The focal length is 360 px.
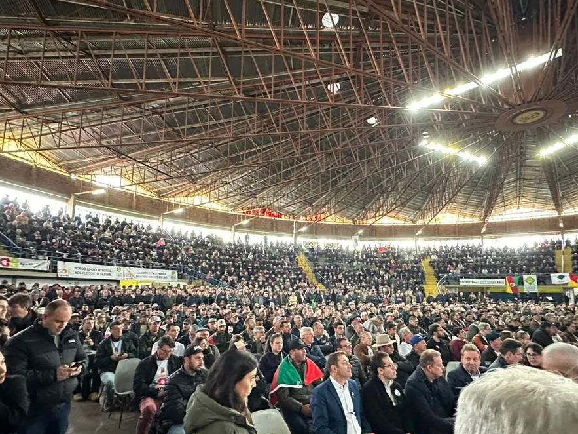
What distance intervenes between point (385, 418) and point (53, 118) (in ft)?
63.1

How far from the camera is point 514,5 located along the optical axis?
11205 mm

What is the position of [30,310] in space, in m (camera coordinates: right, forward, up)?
(-4.61, 6.53, -1.70)

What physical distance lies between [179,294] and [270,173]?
34.5 feet

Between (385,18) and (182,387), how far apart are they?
340 inches

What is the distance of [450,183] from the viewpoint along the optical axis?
84.2 feet

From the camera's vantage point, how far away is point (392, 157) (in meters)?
21.0

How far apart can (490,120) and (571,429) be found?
15560mm

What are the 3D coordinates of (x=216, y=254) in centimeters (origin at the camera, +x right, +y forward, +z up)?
(-469, 2381, -253)

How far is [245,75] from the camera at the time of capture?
46.7ft

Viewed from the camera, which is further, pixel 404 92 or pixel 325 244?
pixel 325 244

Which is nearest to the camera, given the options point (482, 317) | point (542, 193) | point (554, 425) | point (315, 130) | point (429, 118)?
point (554, 425)

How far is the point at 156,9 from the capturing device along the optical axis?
9.20 meters

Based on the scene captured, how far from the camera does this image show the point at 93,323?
776 centimetres

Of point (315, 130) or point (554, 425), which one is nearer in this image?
point (554, 425)

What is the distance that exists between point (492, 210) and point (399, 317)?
24144 mm

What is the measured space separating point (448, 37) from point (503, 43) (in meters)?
1.47

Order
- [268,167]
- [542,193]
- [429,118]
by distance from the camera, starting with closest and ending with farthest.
[429,118] → [268,167] → [542,193]

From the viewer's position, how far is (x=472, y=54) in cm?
1301

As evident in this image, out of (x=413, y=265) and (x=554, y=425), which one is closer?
(x=554, y=425)

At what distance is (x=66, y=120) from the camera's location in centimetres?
1767

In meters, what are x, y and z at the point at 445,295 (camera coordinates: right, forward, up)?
(10.77, 23.46, -5.39)

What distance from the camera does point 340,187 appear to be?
2422cm
